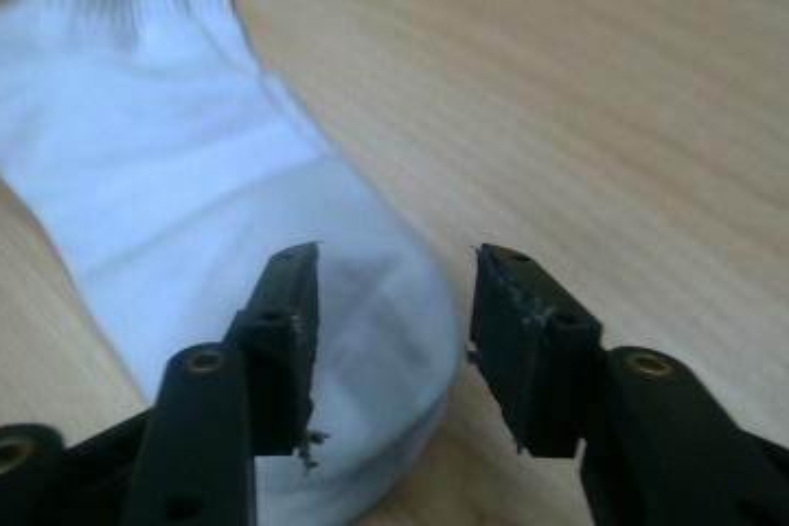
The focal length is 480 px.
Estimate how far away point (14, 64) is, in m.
0.172
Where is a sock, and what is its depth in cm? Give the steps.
Position in the image: (174, 169)
Edges: (97, 321), (326, 140)
Apparent size = √((326 - 97)² + (321 - 140)²) = 292 px
Actual size ≈ 9.0 cm
Depth = focal length × actual size / apparent size = 480 × 9.0 / 292 = 14.8 cm
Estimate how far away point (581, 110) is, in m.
0.158
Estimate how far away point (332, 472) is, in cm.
9.4
